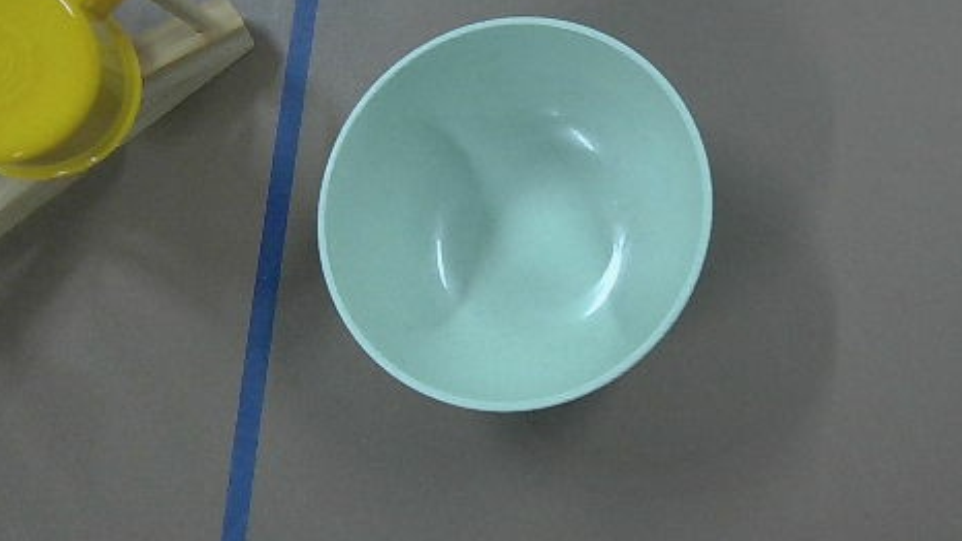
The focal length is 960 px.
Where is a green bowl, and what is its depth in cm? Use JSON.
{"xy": [519, 197], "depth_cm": 37.0}
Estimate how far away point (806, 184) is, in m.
0.36
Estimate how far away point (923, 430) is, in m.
0.34
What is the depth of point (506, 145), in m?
0.37
